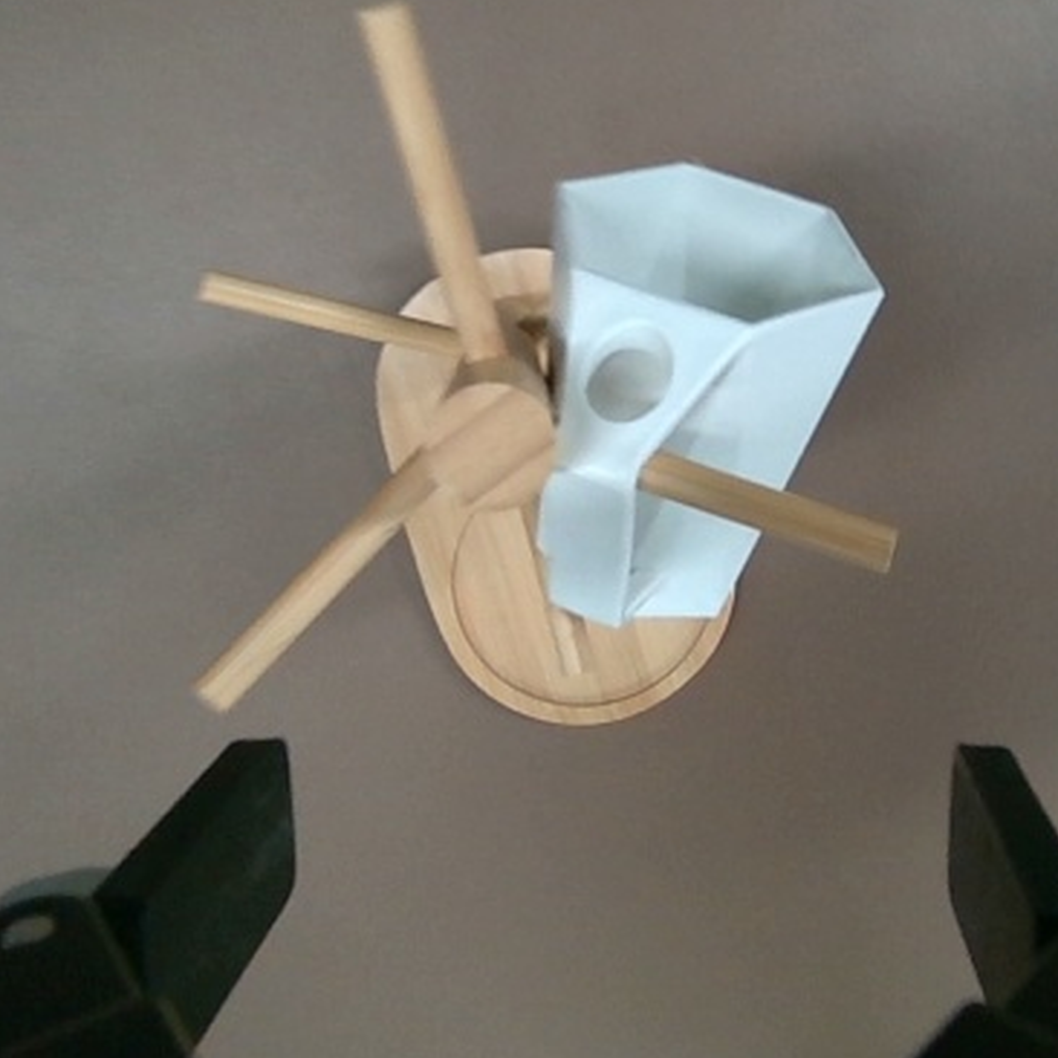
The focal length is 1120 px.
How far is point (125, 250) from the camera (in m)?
0.466
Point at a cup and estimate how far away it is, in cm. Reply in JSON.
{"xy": [700, 359], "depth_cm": 24.4}
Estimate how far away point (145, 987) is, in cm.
11.2
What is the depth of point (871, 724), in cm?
54.5
